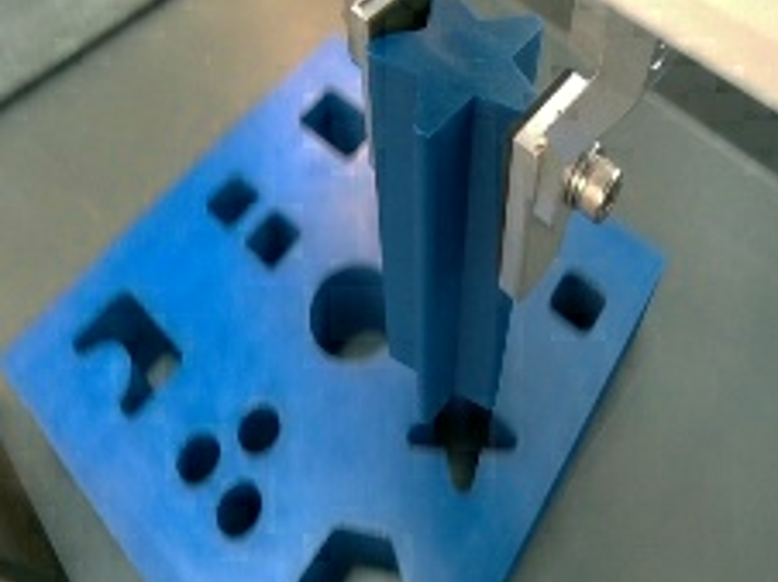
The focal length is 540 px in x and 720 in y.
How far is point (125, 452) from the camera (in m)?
0.229
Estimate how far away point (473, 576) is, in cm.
20.5
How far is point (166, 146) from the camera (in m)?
0.378
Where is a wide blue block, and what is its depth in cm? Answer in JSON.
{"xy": [201, 383], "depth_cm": 24.3}
